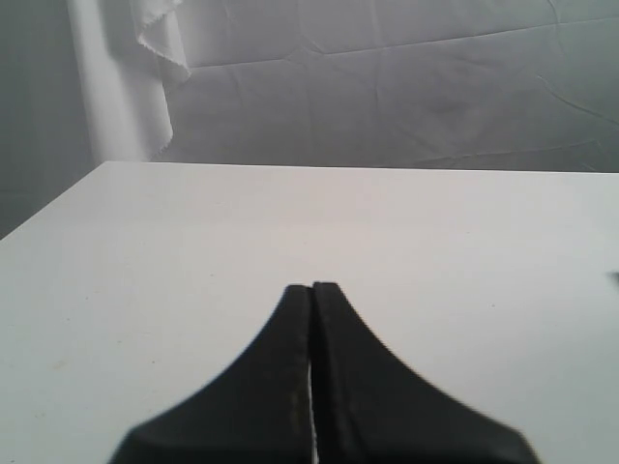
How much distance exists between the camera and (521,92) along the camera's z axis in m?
0.903

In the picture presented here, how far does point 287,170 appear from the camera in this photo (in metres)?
0.671

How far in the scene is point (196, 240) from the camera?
51.9 cm

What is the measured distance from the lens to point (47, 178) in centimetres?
97.1

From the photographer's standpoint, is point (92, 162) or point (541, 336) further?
point (92, 162)

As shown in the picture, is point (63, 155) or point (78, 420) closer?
point (78, 420)

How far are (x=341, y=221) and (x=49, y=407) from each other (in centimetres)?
32.5

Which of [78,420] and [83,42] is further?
[83,42]

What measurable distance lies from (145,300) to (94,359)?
7.1cm

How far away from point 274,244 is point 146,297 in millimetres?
139

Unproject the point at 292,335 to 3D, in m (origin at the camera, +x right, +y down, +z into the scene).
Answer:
(-0.003, 0.024, 0.090)

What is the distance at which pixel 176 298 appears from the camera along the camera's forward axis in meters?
0.434

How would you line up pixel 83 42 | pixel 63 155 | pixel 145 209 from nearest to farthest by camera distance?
pixel 145 209 < pixel 83 42 < pixel 63 155

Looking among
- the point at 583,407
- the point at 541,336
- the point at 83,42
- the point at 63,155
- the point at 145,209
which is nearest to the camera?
the point at 583,407

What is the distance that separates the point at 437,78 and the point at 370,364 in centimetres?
89.2

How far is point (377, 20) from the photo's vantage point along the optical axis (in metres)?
0.859

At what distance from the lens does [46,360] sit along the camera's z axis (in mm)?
376

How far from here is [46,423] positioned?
32.7 cm

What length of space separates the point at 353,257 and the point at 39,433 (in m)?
0.295

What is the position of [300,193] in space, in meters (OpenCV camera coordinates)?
(-0.010, -0.022, 0.609)

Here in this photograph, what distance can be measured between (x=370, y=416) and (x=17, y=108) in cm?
103.5

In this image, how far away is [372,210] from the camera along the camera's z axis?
0.564 meters

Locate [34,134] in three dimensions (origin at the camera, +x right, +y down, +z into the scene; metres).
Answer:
(-0.528, -0.146, 0.930)
